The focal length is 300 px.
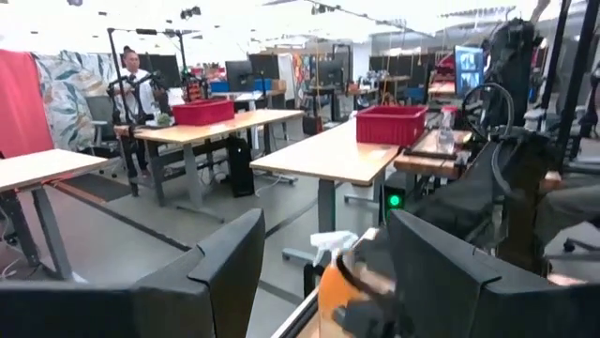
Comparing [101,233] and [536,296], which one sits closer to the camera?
[536,296]

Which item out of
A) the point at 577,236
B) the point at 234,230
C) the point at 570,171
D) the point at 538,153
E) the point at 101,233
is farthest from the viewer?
the point at 101,233

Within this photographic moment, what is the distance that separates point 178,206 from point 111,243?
0.817 meters

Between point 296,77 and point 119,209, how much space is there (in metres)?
3.441

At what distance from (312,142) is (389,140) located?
23.80 inches

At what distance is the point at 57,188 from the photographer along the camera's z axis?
14.515 feet

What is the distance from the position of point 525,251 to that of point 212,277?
0.717m

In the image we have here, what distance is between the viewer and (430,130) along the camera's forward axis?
2546mm

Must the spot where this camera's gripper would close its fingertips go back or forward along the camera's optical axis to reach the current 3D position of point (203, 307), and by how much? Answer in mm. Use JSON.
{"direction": "back", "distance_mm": 54}

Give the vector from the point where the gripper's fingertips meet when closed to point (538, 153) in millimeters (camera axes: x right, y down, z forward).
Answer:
(346, -46, 343)

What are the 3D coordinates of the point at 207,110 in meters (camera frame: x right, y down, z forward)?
(-1.098, -0.710, 3.513)

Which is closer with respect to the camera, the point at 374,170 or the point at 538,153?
the point at 538,153

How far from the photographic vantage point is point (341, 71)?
5128 mm

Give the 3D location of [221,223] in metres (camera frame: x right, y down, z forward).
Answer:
(-0.836, 0.541, 3.146)

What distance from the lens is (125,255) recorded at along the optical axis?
2645 millimetres

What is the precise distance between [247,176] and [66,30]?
3.736 metres

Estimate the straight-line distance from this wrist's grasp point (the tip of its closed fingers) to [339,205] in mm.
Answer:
3308

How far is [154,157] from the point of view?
358.9cm

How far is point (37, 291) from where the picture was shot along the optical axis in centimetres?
3.4

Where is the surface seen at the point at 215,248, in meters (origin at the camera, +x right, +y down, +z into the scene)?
(-0.021, 0.018, 0.073)

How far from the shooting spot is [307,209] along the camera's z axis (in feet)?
11.195

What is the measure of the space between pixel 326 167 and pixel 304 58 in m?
4.026

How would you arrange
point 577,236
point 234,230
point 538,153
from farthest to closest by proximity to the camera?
point 577,236
point 538,153
point 234,230

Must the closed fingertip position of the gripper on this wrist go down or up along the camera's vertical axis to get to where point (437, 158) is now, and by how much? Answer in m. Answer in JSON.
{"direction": "up", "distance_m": 0.104}

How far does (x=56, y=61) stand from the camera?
4.576 metres

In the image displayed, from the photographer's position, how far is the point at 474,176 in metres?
0.406

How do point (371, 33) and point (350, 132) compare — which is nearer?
point (350, 132)
